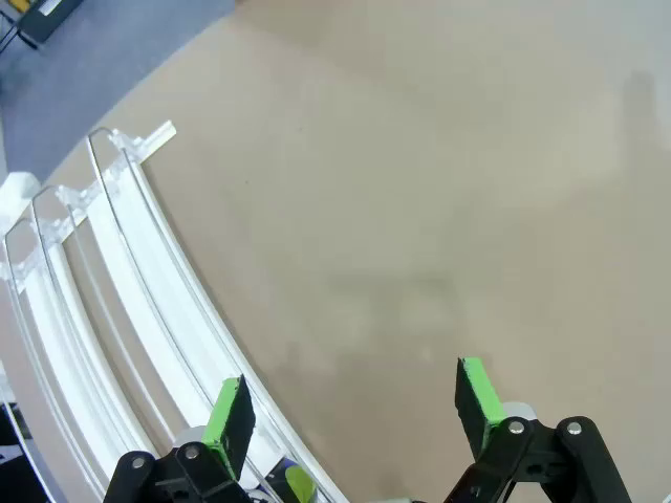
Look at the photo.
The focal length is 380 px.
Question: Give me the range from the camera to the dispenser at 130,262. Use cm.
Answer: 27.2cm.

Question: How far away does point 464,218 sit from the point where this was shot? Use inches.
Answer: 9.6in.

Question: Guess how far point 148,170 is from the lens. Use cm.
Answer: 28.3cm.

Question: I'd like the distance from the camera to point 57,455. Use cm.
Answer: 26.7cm.

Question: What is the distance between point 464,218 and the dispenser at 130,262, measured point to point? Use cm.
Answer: 25.6cm.

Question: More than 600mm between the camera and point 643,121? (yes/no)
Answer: No.

